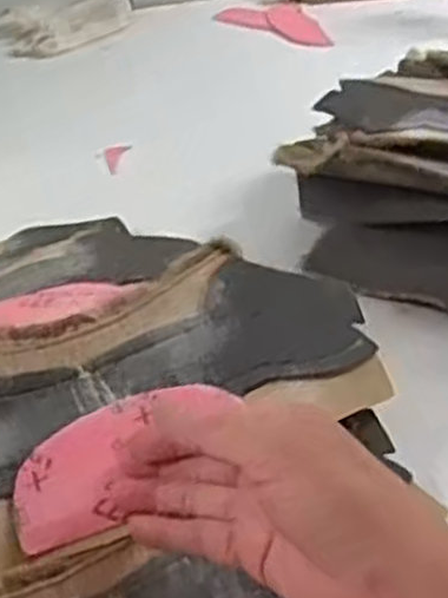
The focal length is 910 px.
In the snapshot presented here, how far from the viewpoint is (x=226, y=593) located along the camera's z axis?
1.389 ft

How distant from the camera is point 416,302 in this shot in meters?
0.675

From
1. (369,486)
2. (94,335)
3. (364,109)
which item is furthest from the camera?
(364,109)

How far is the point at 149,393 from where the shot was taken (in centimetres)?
46.4

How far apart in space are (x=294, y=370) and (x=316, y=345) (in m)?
0.022

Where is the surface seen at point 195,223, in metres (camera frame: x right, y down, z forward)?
(-0.026, -0.066, 0.819)

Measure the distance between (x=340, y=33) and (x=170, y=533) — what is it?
86.2 centimetres

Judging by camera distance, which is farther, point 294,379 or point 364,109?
point 364,109

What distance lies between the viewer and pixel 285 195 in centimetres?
80.6

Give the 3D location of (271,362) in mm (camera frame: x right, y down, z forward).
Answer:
(26, 35, 494)

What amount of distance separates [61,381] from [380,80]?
0.470m

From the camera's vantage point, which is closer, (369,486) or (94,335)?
(369,486)

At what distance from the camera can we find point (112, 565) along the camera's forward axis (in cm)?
40.3

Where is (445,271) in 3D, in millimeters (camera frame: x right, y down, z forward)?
(166, -20, 687)

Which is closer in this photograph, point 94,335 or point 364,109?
point 94,335

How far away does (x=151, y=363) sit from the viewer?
47.5 centimetres

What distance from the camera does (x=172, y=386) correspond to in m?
0.469

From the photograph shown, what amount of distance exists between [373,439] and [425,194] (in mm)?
232

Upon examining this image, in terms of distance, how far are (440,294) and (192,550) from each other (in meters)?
0.348

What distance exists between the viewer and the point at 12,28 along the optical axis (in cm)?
107.8

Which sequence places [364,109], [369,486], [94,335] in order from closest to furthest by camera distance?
[369,486], [94,335], [364,109]

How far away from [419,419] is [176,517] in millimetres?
239

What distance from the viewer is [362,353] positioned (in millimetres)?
517
